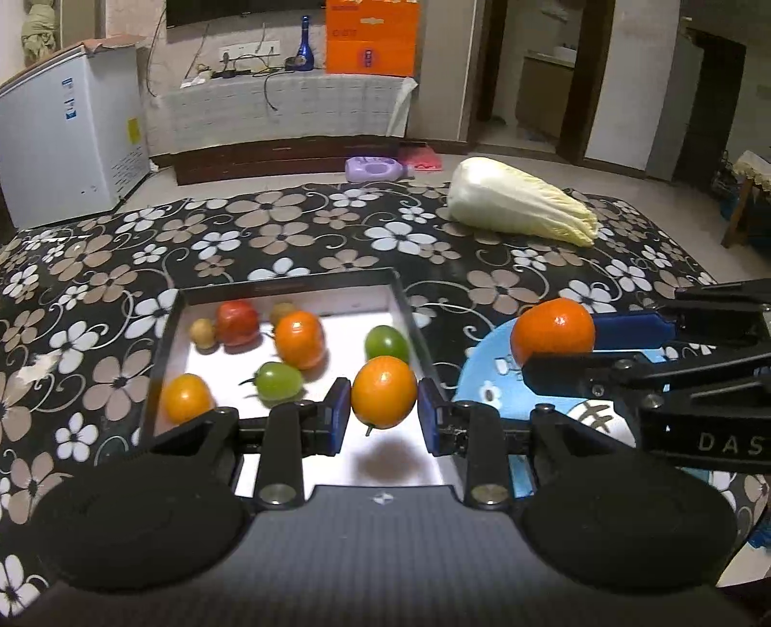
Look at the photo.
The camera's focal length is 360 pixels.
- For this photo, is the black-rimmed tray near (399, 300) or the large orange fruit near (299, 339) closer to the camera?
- The large orange fruit
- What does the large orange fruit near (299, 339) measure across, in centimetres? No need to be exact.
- 3 cm
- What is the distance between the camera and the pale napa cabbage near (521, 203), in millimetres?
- 380 mm
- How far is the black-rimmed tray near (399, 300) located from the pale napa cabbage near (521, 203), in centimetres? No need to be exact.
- 22 cm
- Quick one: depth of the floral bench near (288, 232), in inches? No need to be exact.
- 16 in
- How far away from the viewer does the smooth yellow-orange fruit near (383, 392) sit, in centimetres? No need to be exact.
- 15 cm
